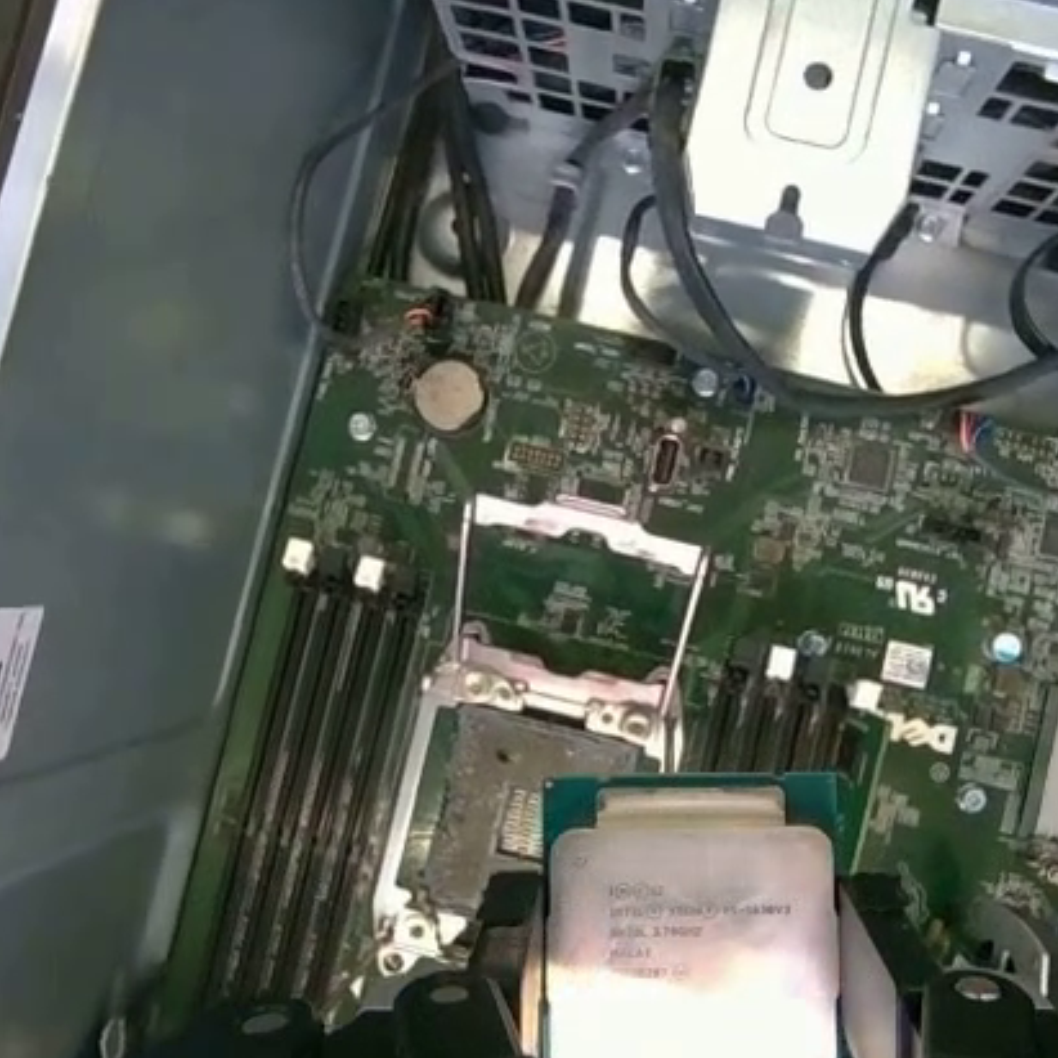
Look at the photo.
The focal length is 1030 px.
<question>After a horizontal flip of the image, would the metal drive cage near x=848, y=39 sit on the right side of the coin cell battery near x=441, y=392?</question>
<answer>no</answer>
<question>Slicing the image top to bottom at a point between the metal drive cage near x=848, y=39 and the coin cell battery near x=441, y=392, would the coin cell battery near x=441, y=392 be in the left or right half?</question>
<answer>left</answer>
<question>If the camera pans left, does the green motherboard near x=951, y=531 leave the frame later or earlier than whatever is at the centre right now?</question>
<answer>earlier</answer>
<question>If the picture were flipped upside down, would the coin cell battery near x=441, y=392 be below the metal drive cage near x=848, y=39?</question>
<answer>no</answer>
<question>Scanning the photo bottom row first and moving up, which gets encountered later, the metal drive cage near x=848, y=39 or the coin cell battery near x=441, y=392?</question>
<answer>the metal drive cage</answer>
